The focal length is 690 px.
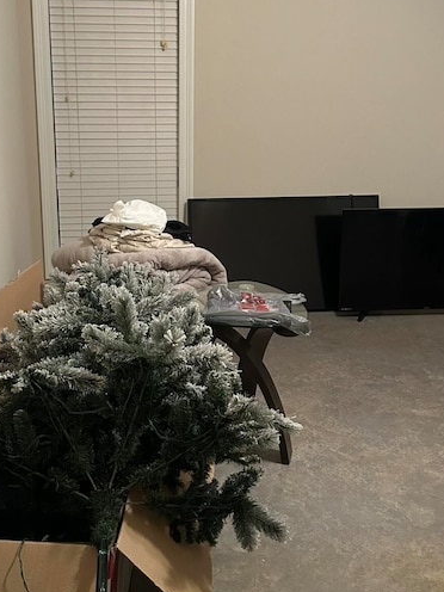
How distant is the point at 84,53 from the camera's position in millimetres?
4176

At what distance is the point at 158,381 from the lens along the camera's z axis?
5.72ft

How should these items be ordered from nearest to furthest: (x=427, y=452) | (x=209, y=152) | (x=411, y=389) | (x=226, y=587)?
(x=226, y=587) → (x=427, y=452) → (x=411, y=389) → (x=209, y=152)

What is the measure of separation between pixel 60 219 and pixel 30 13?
1.26 m

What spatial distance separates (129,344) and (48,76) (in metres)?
3.01

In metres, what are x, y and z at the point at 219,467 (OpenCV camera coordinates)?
(-0.01, 0.70, 2.90)

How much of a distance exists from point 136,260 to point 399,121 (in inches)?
101

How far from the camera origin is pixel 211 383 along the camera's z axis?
1.78 metres

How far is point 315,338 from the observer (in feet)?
13.9

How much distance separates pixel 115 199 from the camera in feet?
14.7

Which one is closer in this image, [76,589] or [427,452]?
[76,589]

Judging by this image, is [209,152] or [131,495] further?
[209,152]

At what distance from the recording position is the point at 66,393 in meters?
1.74

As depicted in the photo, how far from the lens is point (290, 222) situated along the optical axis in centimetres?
454

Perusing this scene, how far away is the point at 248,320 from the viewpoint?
2.79 metres

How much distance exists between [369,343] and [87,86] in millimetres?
2332

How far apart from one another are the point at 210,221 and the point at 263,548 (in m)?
2.46

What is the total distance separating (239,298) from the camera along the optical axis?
297 centimetres

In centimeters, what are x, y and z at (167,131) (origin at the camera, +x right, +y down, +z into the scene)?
(-35, -105, 439)

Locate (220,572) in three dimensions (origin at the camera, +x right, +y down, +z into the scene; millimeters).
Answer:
(-7, 900, 2324)

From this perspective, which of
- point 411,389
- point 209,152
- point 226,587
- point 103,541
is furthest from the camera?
point 209,152

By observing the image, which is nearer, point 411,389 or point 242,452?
point 242,452

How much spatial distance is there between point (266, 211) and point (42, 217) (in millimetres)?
1445
